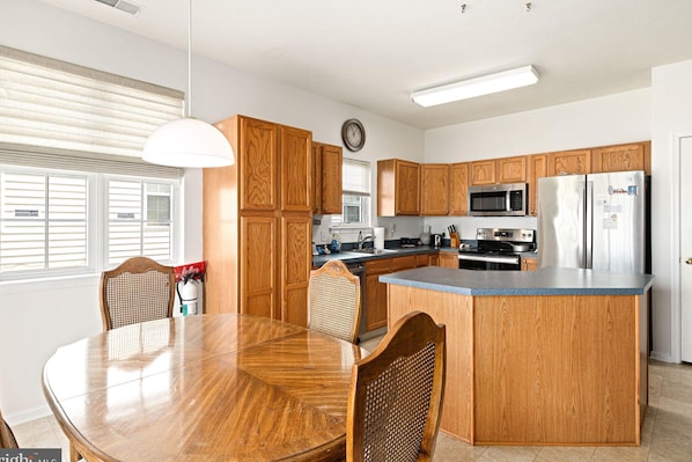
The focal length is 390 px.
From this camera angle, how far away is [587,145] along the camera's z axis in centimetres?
461

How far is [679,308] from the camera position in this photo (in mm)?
3587

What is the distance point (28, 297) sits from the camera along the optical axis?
263 cm

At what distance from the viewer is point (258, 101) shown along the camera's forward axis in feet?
12.9

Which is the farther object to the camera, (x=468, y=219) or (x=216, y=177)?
(x=468, y=219)

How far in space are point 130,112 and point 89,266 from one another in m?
1.21

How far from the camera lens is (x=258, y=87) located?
12.9 ft

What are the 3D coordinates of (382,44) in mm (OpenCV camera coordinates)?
(308, -1560, 3231)

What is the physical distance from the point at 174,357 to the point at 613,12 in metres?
3.49

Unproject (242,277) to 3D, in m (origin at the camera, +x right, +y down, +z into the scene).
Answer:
(-0.83, 0.37, 3.14)

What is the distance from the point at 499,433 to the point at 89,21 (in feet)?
12.8

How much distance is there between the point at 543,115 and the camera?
16.3 feet

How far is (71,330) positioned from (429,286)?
100 inches

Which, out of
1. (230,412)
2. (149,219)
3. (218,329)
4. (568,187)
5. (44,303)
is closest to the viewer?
(230,412)

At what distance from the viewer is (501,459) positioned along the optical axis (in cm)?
216

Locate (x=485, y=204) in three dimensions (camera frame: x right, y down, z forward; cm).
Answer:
(187, -36, 517)

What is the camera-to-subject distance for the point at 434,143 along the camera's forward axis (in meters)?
6.07

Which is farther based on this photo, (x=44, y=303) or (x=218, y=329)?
(x=44, y=303)

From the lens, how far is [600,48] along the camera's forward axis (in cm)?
325

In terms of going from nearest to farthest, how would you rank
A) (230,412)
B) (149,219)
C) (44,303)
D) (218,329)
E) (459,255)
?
(230,412), (218,329), (44,303), (149,219), (459,255)

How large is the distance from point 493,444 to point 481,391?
0.31 metres

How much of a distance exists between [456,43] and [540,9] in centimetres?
68
